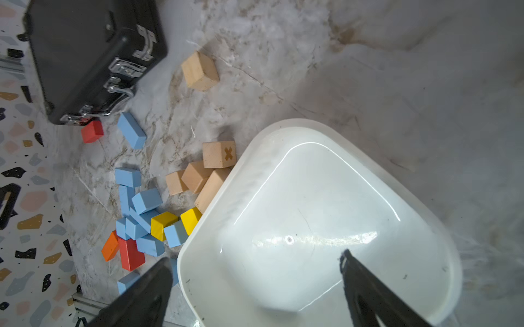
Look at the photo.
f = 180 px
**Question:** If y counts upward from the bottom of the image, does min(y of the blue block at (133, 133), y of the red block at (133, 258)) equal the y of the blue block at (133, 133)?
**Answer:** no

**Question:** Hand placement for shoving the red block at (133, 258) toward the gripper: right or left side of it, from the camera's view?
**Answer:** left

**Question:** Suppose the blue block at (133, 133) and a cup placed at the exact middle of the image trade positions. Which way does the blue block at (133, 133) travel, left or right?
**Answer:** right

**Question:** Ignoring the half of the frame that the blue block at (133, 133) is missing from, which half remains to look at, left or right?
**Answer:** left

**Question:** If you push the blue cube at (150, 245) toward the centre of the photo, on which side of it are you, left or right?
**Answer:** left

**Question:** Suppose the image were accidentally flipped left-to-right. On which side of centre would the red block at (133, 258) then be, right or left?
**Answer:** right

